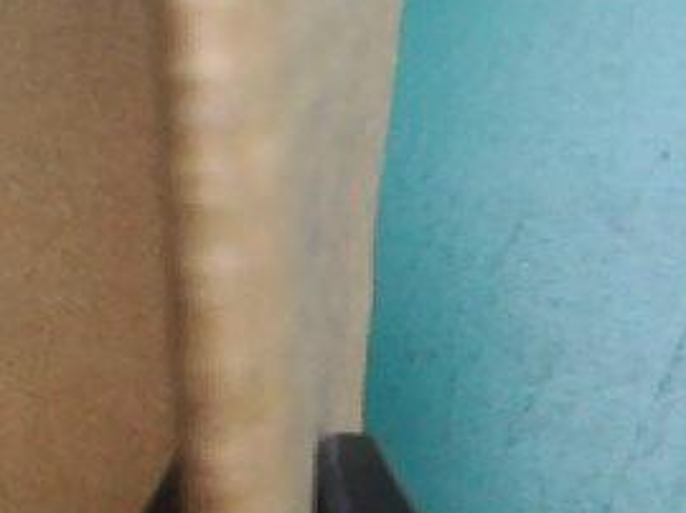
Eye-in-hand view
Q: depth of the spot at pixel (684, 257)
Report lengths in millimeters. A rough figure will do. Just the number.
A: 315
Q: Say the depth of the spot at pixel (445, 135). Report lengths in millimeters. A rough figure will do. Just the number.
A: 332
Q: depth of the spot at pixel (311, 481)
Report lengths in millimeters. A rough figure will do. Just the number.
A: 102
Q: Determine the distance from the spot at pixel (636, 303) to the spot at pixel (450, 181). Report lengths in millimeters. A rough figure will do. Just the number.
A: 55
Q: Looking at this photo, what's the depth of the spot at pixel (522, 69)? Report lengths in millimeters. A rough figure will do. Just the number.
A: 334
